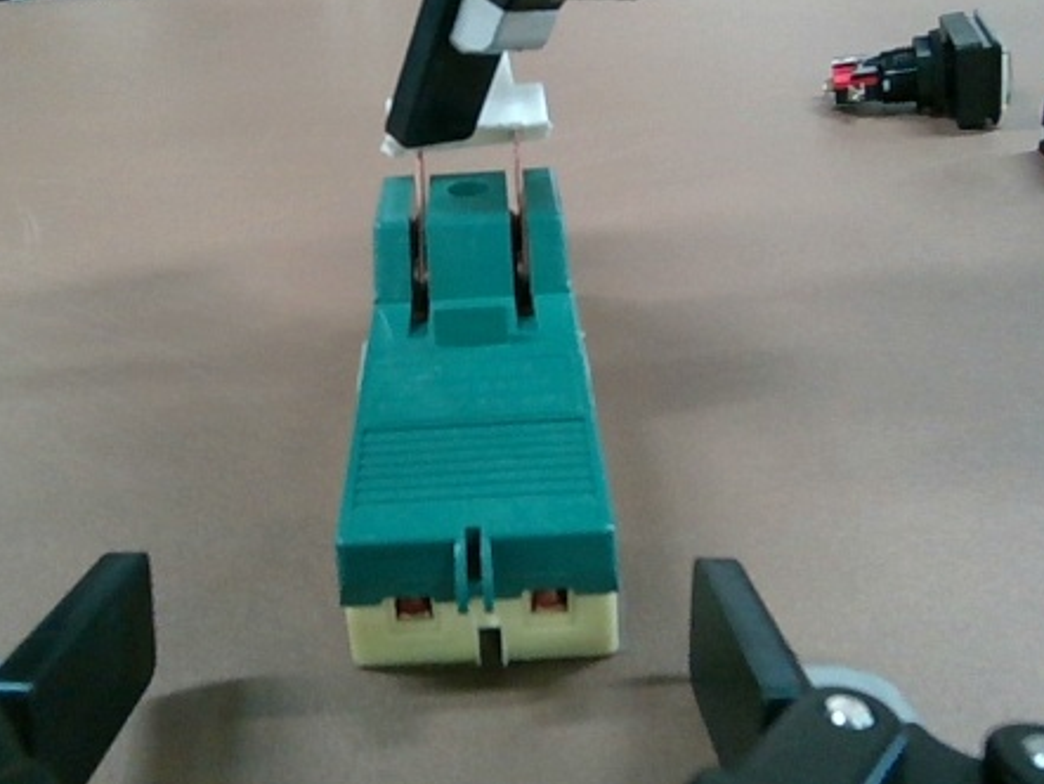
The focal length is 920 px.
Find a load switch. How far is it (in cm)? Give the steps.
Location: (475, 440)
Edge pixels: (355, 422), (593, 400)
Span in pixels = √((593 − 355)² + (422 − 400)²) = 239 px
Actual span ≈ 4.2 cm
Distance from the camera = focal length × actual span ÷ span in pixels = 920 × 4.2 ÷ 239 = 16.2 cm
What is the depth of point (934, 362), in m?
0.216
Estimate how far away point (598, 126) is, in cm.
37.3
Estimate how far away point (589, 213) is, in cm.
30.1
